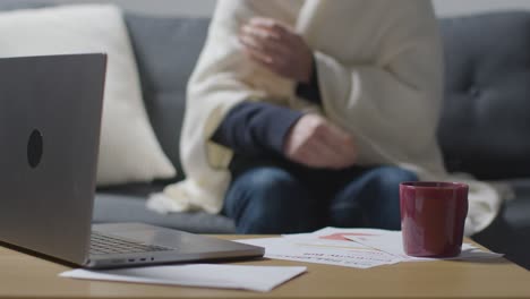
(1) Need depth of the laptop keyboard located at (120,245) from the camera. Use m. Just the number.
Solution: 1.74
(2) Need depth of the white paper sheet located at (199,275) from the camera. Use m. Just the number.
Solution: 1.57
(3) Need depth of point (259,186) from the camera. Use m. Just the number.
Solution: 2.46
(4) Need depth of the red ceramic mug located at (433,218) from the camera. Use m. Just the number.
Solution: 1.72
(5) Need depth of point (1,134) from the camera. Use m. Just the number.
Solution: 1.81
